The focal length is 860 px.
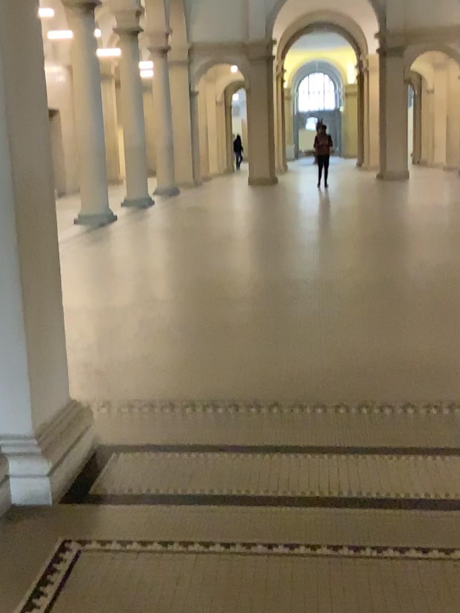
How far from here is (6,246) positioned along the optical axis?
3717mm

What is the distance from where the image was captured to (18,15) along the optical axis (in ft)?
12.0

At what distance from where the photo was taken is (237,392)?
4900mm

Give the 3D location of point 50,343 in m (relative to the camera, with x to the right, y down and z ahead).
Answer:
(-0.80, 0.17, 3.84)

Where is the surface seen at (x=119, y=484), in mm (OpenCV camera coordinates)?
(-495, 799, 3861)

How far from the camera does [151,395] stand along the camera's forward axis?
489 centimetres

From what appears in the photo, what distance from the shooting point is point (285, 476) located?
3.88 meters

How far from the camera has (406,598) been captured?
289 centimetres

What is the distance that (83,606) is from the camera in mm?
2876

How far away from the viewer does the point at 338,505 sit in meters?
3.59

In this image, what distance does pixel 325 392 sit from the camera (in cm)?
483

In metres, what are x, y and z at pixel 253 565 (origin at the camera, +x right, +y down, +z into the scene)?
(0.08, 0.93, 3.12)
